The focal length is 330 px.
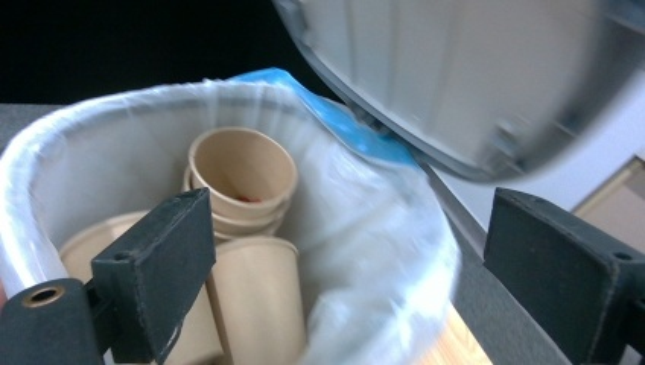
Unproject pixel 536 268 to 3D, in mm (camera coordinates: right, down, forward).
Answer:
(51, 21, 79)

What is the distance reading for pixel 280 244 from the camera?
227mm

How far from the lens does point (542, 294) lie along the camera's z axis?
0.252 feet

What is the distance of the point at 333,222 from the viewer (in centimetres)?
26.4

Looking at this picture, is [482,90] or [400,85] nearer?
[482,90]

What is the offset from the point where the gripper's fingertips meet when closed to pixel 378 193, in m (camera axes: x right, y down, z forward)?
(0.031, 0.002, 0.121)

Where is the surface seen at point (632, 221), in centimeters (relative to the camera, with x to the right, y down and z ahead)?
(101.5, 12.8, 107.4)

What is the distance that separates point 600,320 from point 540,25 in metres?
0.088

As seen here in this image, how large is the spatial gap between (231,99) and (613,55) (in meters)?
0.209

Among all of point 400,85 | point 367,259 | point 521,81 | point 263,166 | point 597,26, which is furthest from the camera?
point 263,166

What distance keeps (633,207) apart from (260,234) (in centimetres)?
135.4

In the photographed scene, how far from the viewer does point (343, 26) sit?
0.653ft

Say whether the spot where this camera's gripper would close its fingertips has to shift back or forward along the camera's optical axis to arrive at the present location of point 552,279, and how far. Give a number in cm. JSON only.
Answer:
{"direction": "back", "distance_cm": 3.9}

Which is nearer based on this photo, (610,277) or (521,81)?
(610,277)

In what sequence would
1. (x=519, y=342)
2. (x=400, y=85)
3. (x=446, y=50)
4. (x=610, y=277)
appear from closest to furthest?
1. (x=610, y=277)
2. (x=446, y=50)
3. (x=400, y=85)
4. (x=519, y=342)

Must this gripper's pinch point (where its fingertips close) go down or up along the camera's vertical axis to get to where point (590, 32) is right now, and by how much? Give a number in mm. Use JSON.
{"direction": "up", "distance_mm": 48}

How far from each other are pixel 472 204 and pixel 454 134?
4.950 feet

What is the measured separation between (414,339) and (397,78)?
13.8 cm

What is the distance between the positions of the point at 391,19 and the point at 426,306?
0.137m

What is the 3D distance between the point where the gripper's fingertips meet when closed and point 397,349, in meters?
0.064

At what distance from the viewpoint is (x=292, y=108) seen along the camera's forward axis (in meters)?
0.265

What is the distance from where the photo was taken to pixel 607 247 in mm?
65

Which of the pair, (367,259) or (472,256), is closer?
(367,259)

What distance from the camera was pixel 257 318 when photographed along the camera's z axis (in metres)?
0.194

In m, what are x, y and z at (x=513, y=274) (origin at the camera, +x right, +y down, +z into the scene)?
(0.050, 0.024, 0.086)

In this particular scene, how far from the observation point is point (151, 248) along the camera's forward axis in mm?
64

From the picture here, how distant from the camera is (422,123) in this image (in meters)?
0.203
